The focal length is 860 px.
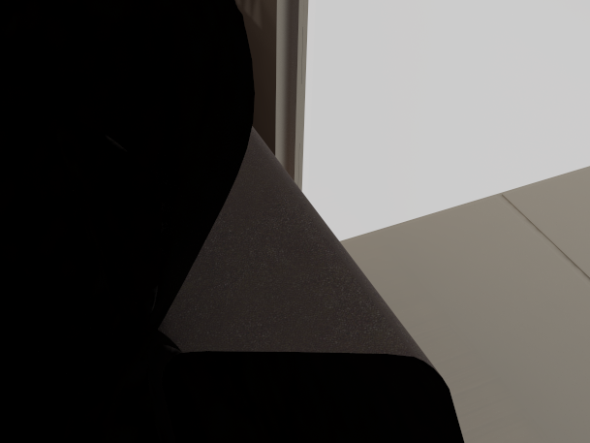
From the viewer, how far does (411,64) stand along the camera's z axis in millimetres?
1248

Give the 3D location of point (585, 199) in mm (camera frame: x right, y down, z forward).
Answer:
(329, -26, 978)

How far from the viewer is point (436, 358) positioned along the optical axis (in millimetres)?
1431

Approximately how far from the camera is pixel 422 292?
1.41 m

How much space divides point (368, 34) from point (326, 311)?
58cm

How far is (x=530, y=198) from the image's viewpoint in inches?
42.2

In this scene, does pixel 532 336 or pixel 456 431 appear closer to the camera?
pixel 456 431

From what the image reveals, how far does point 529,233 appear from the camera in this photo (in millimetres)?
1095

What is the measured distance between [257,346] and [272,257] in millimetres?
133

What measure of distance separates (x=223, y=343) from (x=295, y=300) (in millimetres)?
97

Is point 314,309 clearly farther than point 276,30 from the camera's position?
No

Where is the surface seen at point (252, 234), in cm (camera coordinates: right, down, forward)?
(-5, 1, 101)

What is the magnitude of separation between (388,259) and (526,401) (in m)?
0.37

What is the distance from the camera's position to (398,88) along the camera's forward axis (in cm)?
130

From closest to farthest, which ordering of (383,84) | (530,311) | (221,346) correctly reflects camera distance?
(221,346) < (530,311) < (383,84)

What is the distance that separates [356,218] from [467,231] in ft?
1.22

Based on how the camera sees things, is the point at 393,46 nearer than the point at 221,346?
No

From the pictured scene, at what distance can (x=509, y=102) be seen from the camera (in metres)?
1.06

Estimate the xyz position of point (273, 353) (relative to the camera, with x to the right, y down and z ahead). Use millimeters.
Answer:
(-35, 218, 1441)

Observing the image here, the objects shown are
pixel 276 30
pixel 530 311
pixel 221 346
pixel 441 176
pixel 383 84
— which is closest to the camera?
pixel 221 346

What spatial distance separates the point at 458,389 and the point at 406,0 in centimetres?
61

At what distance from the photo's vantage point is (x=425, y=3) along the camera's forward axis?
3.83 ft

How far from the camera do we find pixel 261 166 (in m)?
1.12
